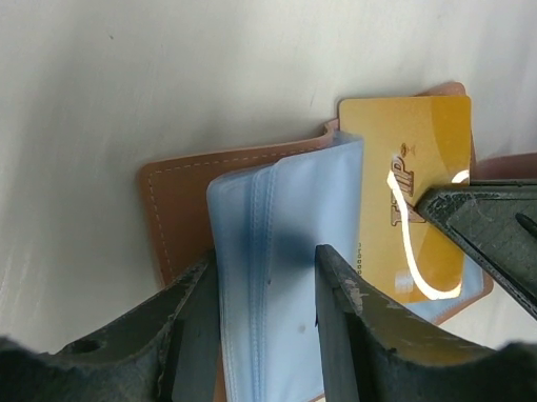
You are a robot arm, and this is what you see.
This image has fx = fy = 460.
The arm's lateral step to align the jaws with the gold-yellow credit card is 57 millimetres right.
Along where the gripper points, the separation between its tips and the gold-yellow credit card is 53 millimetres.
